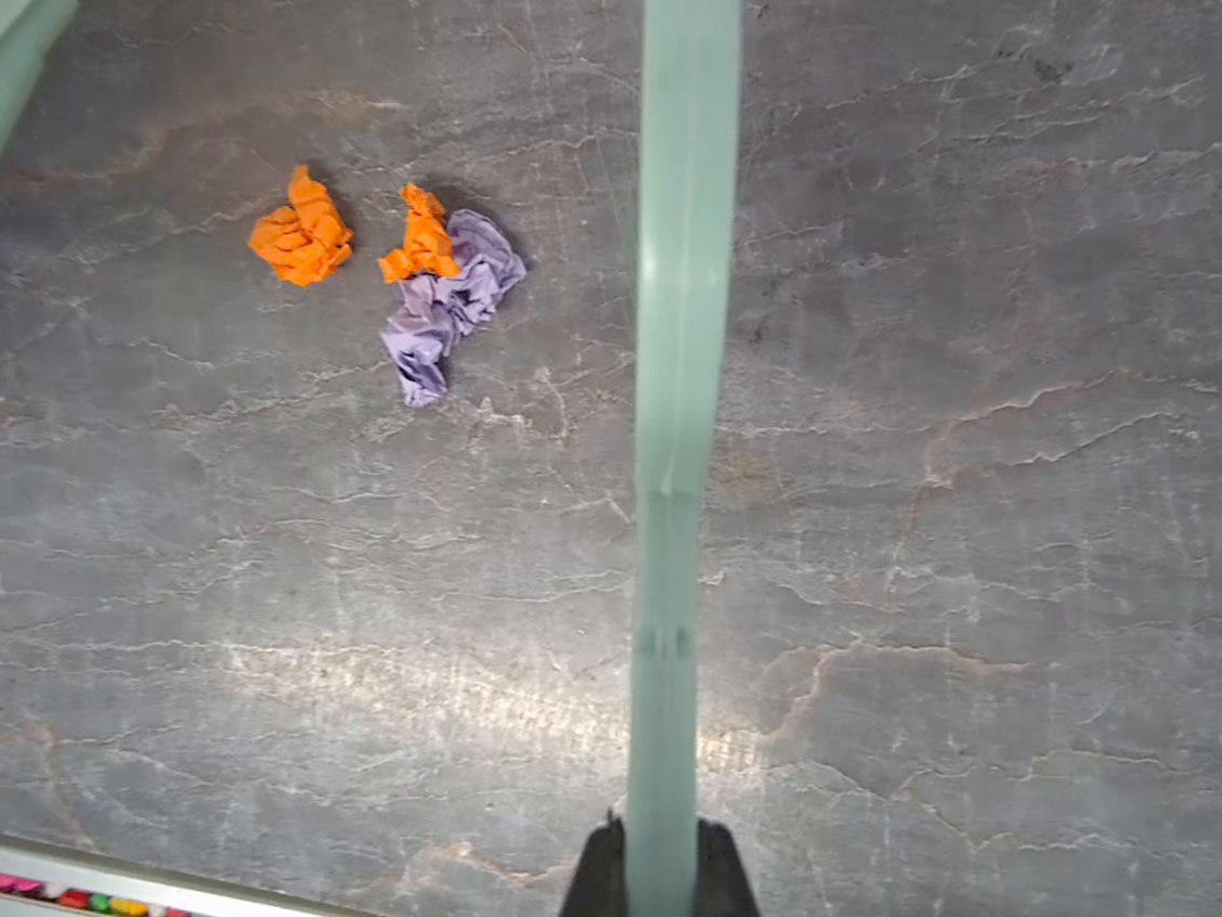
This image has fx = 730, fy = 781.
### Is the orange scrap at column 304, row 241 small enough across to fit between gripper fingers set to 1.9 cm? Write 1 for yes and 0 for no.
0

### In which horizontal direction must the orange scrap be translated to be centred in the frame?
right

